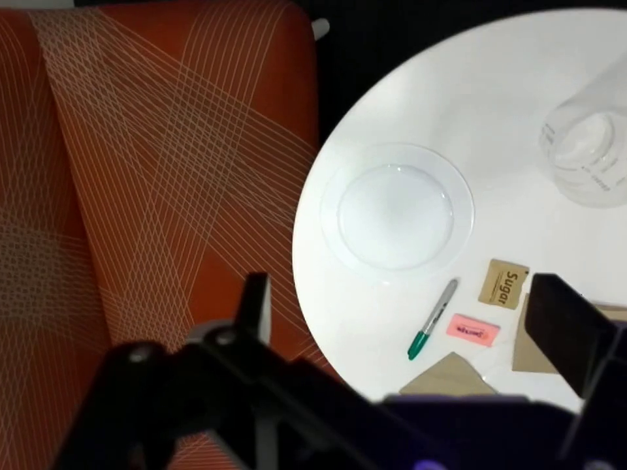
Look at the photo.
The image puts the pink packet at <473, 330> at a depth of 644 mm.
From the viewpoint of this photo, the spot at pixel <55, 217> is 894 mm away.
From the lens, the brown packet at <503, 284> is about 611 mm away.
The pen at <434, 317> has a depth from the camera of 645 mm.
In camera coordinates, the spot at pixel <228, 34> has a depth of 796 mm.
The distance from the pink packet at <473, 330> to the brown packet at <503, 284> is 78 mm.
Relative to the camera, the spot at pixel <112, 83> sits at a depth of 864 mm.
